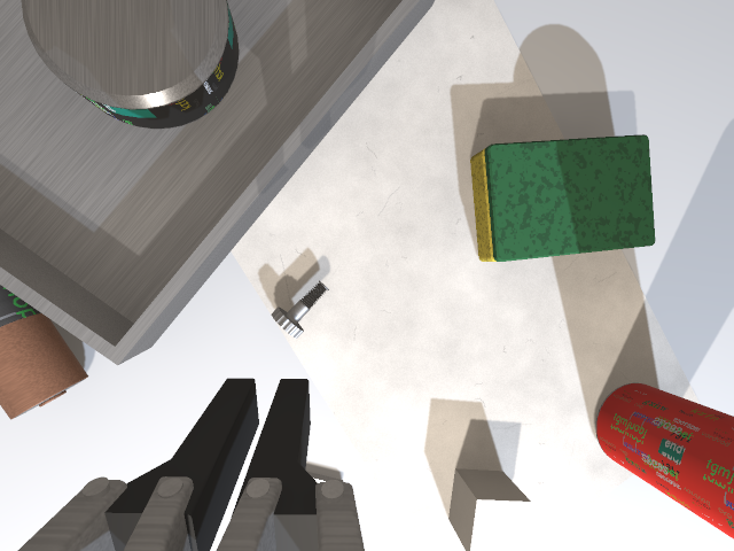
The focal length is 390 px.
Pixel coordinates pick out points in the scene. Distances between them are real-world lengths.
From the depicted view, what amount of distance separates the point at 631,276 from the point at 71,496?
0.35 meters

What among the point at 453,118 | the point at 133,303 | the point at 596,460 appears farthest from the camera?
the point at 596,460

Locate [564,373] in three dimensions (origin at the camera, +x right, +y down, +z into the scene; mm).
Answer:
(125, 62, 247)

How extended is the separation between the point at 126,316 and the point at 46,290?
0.04 meters

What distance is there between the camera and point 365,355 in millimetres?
228

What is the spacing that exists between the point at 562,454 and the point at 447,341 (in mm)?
107

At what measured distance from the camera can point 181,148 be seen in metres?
0.21

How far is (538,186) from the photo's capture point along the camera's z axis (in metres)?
0.21

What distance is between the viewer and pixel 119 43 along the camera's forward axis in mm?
169

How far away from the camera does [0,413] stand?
0.662 feet

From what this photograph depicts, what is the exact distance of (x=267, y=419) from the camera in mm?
103

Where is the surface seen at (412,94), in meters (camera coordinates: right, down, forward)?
(0.026, -0.105, 0.227)

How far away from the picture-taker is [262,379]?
221 mm

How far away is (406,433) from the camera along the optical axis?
233 millimetres

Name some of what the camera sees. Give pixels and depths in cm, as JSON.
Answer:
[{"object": "block", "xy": [489, 511], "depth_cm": 20.8}, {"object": "sponge", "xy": [562, 198], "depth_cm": 21.4}, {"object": "battery", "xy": [32, 358], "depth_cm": 17.7}, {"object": "bolt", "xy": [298, 311], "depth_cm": 20.8}, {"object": "can", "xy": [139, 55], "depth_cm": 17.0}]

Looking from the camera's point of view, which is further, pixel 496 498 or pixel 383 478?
pixel 383 478

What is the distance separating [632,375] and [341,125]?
24.2 cm

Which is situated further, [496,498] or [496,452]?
[496,452]
